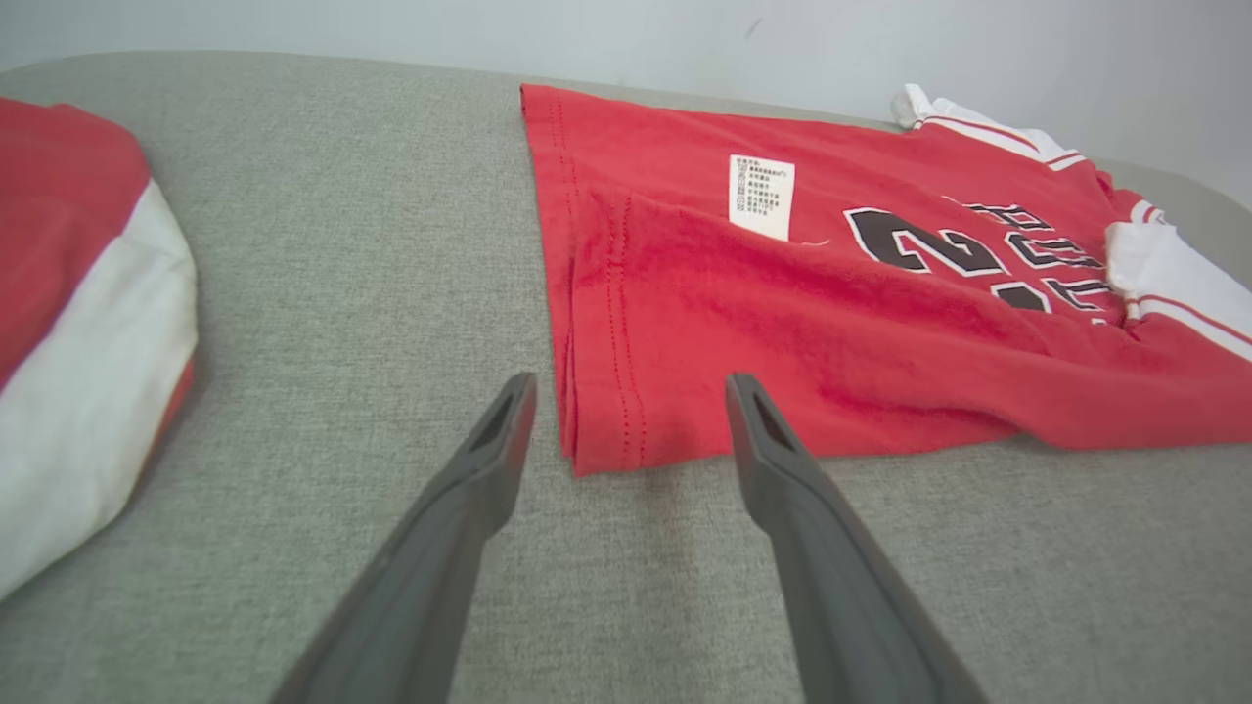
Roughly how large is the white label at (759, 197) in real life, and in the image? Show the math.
True size ≈ 2.7 cm
Opposite edges: (756, 232), (763, 158)
Apparent size = √((763 − 756)² + (232 − 158)²) = 74 px
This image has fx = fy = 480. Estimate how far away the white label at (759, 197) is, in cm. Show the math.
Distance from the camera = focal length × true size ÷ apparent size = 480 × 2.7 ÷ 74 = 17.5 cm
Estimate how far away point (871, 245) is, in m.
0.210
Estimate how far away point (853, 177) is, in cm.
24.9
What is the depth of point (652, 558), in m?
0.123
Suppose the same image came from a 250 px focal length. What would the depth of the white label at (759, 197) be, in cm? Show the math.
Distance from the camera = focal length × true size ÷ apparent size = 250 × 2.7 ÷ 74 = 9.1 cm
